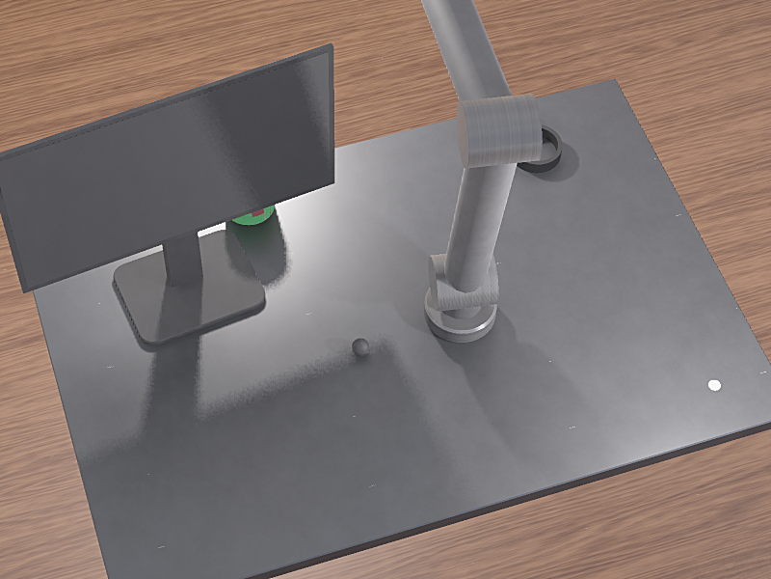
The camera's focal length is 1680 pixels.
The spot at pixel (193,325) to the ball @ (360,346), how far in feet? Number only.
Answer:
0.9
Please estimate how far the spot at pixel (766,213) lies from the monitor @ (172,191). Report lengths in feet. Number only.
Answer:
6.2
Depth estimate for the monitor @ (172,191), please. Report lengths in feet. Number only.
Answer:
8.4
If you measured from the camera, would the spot at pixel (766,213) or the ball @ (360,346) be closer?
Answer:
ball @ (360,346)
